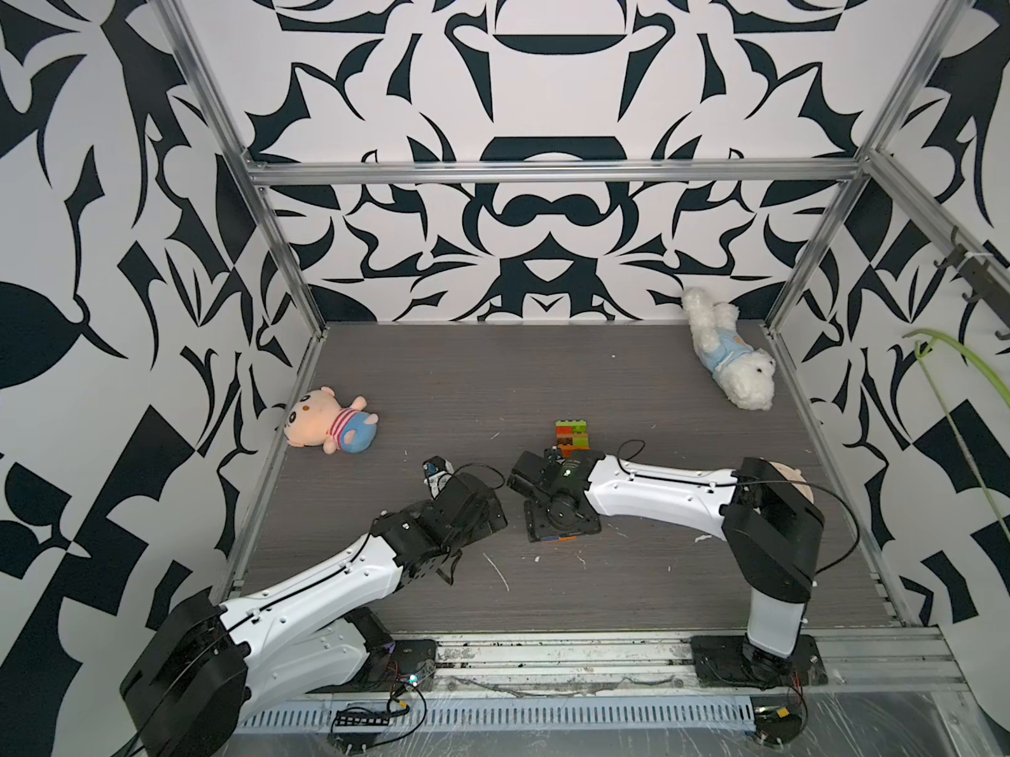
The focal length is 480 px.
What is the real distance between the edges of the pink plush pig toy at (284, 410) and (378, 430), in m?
0.18
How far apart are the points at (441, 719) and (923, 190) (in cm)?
114.7
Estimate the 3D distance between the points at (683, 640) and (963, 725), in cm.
39.8
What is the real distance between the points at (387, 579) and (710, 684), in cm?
53.1
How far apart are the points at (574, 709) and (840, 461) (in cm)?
75.2
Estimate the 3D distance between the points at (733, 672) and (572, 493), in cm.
42.6
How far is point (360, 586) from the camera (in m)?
0.52
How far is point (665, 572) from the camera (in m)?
0.85
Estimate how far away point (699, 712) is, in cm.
71.9
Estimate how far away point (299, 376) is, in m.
1.19
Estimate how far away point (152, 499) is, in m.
0.74
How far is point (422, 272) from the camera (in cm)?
114.4
